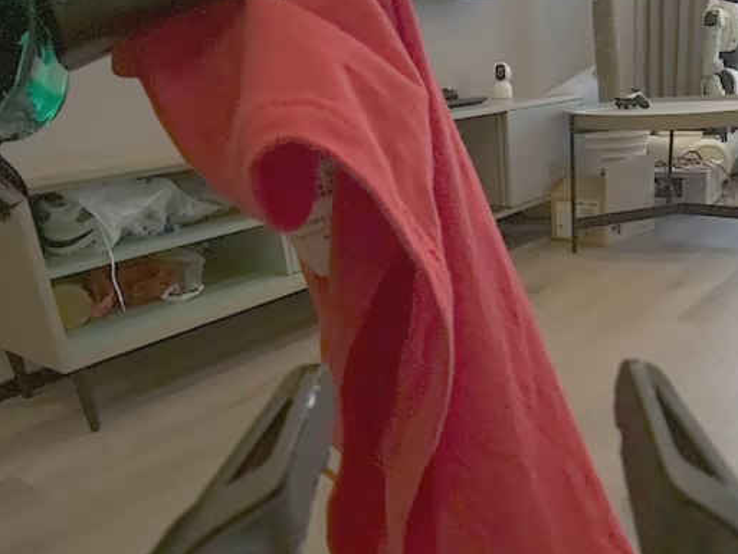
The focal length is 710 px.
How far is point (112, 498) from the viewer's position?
1.219m

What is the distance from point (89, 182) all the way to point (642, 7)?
2976 millimetres

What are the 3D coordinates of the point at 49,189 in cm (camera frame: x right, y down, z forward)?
(-60.5, -16.8, 145.9)

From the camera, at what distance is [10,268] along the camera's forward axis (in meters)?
1.488

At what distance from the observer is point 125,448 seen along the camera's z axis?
1.386 meters

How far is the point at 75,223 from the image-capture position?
1535mm

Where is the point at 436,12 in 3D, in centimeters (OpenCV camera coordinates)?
(23.6, -92.0, 246.6)

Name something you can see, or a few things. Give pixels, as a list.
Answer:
- hanging jersey (442,359)

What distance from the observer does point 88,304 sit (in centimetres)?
159.5

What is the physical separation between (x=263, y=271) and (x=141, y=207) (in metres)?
0.346

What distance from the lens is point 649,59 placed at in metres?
3.480

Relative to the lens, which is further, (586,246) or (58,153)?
(586,246)

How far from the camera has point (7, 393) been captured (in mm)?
1680

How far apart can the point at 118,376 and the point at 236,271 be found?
361 millimetres

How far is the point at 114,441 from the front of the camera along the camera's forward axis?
1.417m

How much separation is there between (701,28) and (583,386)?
2687mm
